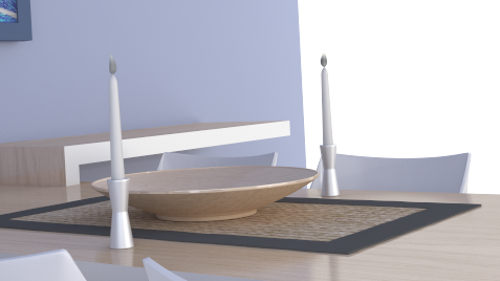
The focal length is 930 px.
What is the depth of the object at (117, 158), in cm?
167.1
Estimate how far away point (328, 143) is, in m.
2.24
